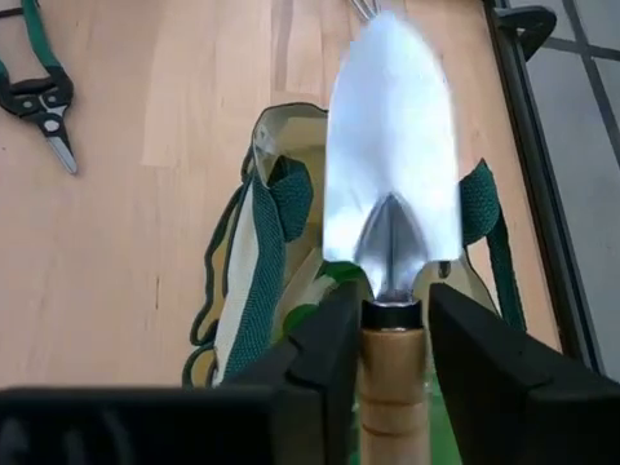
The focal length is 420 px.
How far should the fingers shift up or down, in the wrist frame, to be in line with the trowel @ column 389, row 169? In mm, please. No need to be exact. Don't use digits.
thirty-three millimetres up

how far is the trowel @ column 389, row 169 off the gripper centerline, left or right? In mm, please. No need to be exact. Don't use digits.
three millimetres left

Tell me how much farther the gripper must advance to line up with the trowel @ column 389, row 169. In mm, please. No need to be exact. Don't use digits.
eight millimetres

